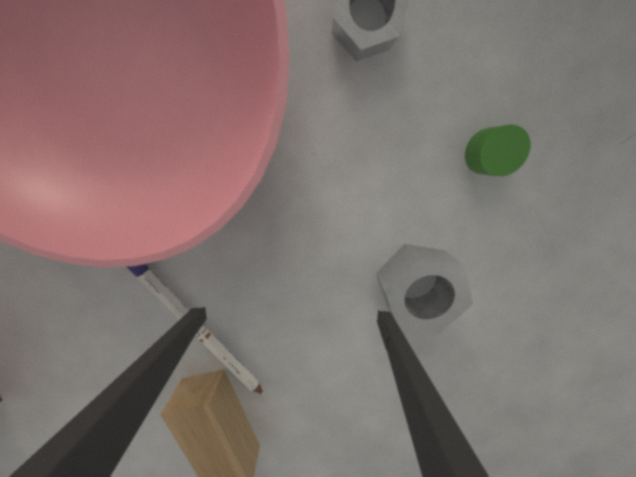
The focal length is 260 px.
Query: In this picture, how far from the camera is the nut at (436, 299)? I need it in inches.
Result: 5.4 in.
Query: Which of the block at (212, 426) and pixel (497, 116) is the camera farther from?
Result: The block at (212, 426).
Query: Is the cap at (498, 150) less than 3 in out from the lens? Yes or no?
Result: No.
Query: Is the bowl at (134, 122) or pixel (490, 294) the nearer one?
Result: The bowl at (134, 122).
